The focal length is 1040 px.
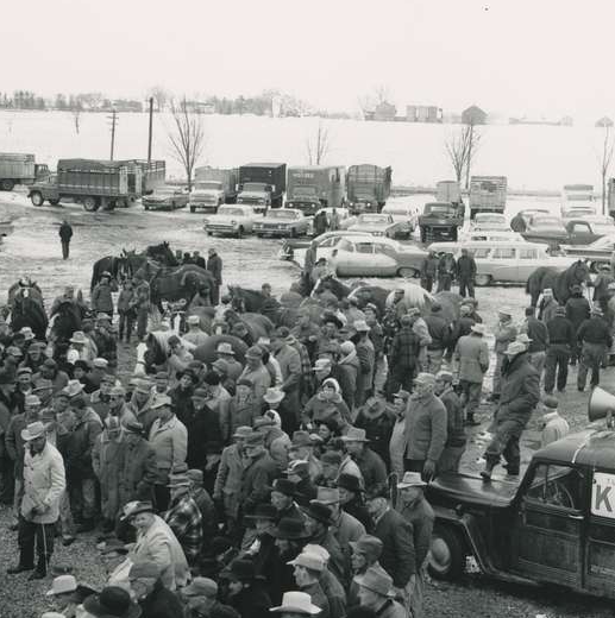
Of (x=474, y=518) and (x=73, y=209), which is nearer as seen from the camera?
(x=474, y=518)

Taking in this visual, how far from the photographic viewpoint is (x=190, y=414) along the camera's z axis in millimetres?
11273

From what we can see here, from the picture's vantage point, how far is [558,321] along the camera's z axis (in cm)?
1682

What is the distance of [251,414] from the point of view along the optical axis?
1146cm

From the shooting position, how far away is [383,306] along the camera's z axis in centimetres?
2029

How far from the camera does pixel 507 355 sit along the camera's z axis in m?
12.5

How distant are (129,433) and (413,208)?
4047 cm

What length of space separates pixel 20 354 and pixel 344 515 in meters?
5.58

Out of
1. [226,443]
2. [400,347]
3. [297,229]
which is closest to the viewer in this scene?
[226,443]

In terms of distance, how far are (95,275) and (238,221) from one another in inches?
729

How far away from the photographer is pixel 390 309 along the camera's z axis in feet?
60.8

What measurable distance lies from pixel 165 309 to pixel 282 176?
30653 mm

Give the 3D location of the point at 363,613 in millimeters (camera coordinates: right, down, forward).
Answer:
(313, 1709, 5823)

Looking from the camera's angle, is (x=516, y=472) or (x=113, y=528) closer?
(x=113, y=528)

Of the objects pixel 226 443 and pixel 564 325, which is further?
pixel 564 325

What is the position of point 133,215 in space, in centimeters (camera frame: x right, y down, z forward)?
(-790, -425, 4706)

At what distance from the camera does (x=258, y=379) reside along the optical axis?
12031 millimetres

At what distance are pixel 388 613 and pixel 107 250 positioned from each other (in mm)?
30418

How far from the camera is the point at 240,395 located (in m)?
11.4

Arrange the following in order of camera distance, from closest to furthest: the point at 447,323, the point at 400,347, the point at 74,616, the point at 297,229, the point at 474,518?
the point at 74,616, the point at 474,518, the point at 400,347, the point at 447,323, the point at 297,229

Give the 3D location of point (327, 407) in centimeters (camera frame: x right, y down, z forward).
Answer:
(22, 108, 1142)

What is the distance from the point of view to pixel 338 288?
2044 centimetres

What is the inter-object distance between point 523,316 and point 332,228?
17.1 meters
